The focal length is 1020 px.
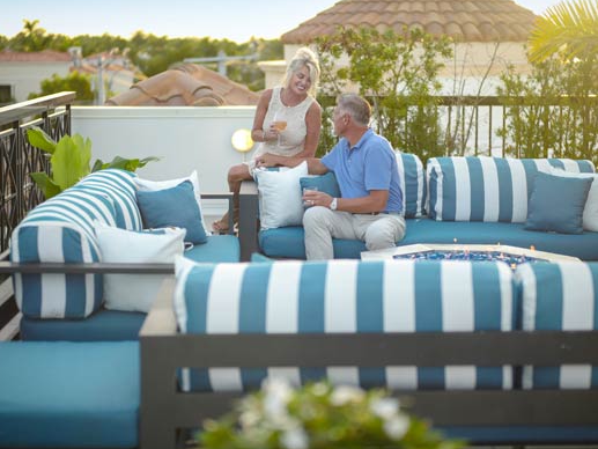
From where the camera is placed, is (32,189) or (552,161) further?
(32,189)

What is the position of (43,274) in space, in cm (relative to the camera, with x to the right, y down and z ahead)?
(-91, 18, 363)

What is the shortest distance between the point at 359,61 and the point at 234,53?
3415cm

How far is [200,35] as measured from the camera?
36975mm

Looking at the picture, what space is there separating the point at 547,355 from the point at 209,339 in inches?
33.3

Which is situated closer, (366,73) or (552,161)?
(552,161)

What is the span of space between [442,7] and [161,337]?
1388 centimetres

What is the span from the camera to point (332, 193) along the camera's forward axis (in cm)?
587

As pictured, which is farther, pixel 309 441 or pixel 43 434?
pixel 43 434

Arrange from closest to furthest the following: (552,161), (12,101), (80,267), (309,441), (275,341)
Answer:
(309,441) → (275,341) → (80,267) → (552,161) → (12,101)

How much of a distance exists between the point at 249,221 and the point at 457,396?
320cm

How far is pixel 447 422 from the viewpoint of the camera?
2.56 meters

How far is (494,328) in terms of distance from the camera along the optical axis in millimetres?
2590

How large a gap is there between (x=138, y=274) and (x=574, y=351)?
175 cm

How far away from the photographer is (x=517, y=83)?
799 centimetres

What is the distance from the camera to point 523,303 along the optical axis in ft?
8.62

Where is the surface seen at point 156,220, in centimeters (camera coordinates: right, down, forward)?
(-70, -2, 499)

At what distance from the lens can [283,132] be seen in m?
6.50

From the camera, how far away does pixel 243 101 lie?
45.7 feet

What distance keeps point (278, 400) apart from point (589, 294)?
137cm

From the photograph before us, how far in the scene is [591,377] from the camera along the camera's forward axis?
2610 mm

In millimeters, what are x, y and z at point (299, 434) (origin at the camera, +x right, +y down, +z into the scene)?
(0, 286, 1392)

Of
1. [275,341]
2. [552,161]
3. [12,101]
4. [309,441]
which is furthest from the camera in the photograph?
[12,101]
